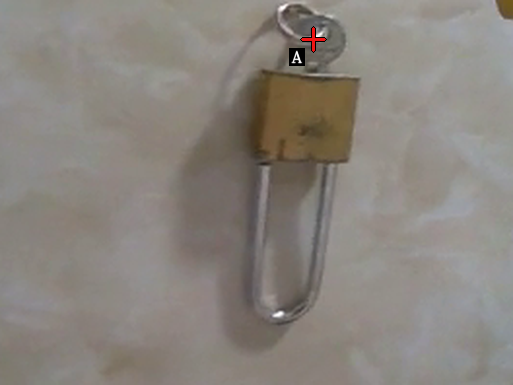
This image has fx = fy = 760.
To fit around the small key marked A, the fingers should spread 1.5 centimetres.
